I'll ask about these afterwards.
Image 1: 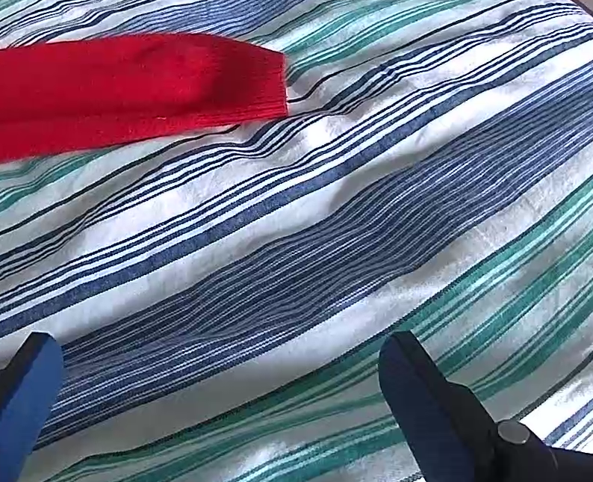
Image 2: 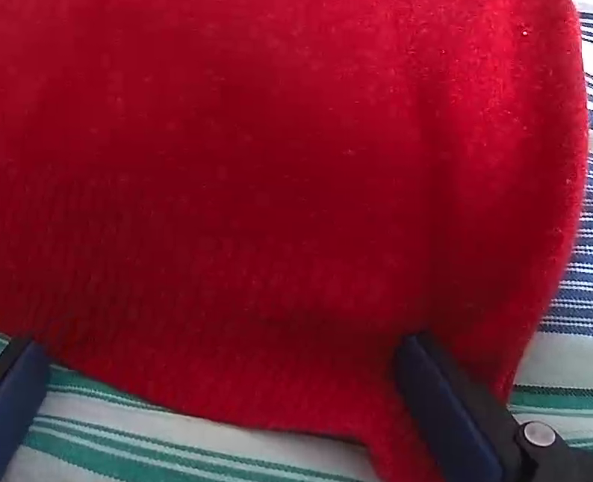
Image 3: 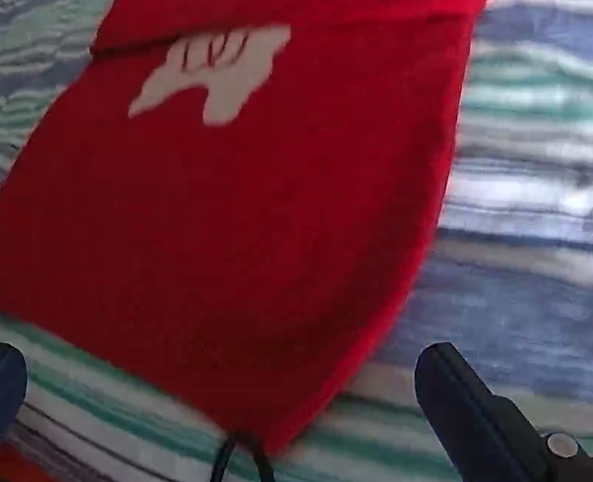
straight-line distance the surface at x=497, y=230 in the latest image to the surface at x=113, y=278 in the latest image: 20.9 cm
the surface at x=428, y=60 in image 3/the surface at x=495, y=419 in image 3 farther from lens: The surface at x=428, y=60 in image 3
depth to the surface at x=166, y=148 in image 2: 12.6 cm
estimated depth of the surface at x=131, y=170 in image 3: 29.5 cm
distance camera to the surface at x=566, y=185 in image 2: 10.9 cm
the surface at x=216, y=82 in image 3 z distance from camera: 31.0 cm
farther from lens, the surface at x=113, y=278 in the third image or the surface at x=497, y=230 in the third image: The surface at x=113, y=278 in the third image
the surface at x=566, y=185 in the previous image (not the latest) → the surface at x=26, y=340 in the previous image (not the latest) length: 14.6 cm
